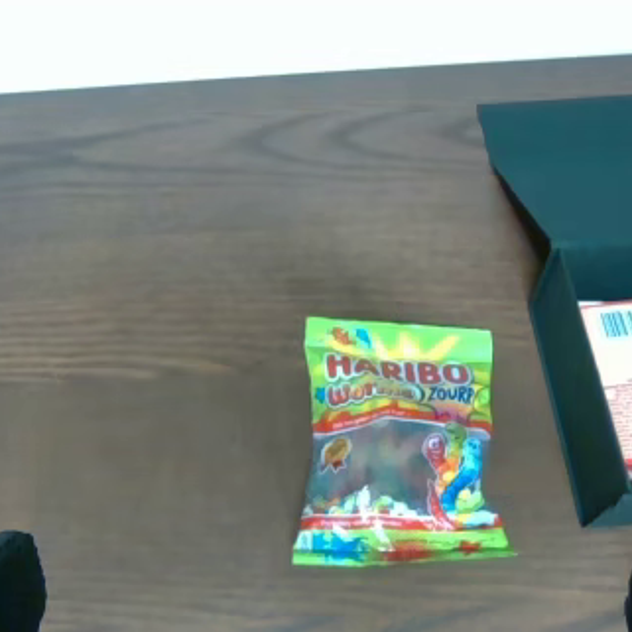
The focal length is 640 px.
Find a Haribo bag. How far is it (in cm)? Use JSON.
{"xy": [396, 508], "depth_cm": 41.4}
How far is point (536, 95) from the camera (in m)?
0.636
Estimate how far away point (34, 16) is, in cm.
60.5
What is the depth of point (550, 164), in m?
0.581
